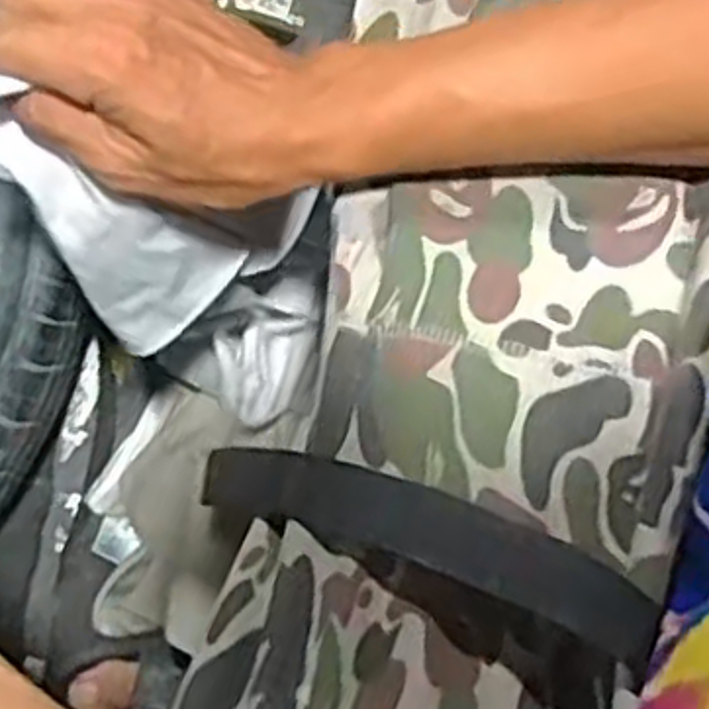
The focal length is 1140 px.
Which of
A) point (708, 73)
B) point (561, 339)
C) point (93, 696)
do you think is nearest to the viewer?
point (708, 73)

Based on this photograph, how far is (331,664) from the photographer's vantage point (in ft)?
1.269

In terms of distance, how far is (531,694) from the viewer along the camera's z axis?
1.271ft

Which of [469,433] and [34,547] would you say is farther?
[34,547]

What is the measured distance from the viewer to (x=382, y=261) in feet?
1.439

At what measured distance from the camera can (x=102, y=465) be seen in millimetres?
741

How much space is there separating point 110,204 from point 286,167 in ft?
0.258

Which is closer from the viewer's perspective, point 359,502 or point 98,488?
point 359,502

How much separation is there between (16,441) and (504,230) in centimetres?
30.6

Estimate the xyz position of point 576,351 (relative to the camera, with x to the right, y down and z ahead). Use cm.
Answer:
(7.7, -0.3, 41.7)

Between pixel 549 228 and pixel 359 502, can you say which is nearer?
pixel 359 502

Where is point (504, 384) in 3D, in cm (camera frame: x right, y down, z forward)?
(5.2, 0.9, 41.7)

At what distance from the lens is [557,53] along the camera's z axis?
391mm

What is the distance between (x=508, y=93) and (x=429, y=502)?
13.9cm

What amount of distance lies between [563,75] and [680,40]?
39mm

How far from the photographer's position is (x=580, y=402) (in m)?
0.410

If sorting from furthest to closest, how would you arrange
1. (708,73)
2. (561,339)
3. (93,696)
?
(93,696)
(561,339)
(708,73)

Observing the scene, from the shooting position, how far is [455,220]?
441mm

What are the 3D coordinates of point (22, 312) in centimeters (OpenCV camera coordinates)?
(-17.2, -2.1, 58.1)

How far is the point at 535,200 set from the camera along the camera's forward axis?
44.1 centimetres

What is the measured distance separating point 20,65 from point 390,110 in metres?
0.135

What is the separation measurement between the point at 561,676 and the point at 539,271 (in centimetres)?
13.7

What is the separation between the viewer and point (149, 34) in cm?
39.8
